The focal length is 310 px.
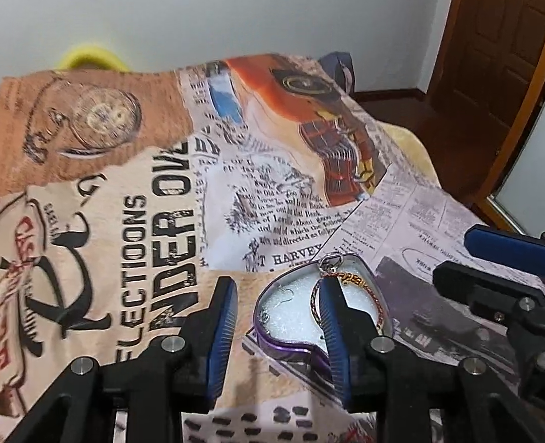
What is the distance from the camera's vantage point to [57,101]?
0.401 meters

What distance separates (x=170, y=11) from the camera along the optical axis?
988 mm

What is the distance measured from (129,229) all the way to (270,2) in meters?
1.308

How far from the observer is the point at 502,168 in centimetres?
96.9

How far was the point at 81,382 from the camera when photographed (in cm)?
6.0

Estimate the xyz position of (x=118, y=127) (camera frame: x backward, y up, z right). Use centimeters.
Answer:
(-43.9, 14.8, -24.8)

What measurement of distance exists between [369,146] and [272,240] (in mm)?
254

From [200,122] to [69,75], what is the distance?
0.290 m

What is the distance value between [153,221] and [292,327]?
0.160 m

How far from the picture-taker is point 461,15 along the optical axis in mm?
1332

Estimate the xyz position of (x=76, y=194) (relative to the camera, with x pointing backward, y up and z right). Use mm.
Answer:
(-349, 32, -258)

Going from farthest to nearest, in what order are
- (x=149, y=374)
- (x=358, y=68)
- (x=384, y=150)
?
(x=358, y=68) > (x=384, y=150) > (x=149, y=374)

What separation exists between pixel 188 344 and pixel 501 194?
138.3 centimetres

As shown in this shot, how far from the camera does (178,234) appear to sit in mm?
271

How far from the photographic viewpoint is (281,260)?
27.7cm

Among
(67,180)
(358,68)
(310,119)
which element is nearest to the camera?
(67,180)

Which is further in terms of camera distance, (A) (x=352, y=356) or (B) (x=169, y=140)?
(B) (x=169, y=140)

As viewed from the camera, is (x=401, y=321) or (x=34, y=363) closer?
(x=34, y=363)

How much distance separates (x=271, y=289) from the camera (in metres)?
0.223

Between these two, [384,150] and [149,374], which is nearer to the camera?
[149,374]

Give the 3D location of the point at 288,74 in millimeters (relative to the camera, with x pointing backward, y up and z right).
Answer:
(-629, 323, 34)

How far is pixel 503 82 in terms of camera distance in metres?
1.269

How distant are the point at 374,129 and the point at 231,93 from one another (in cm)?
30.1
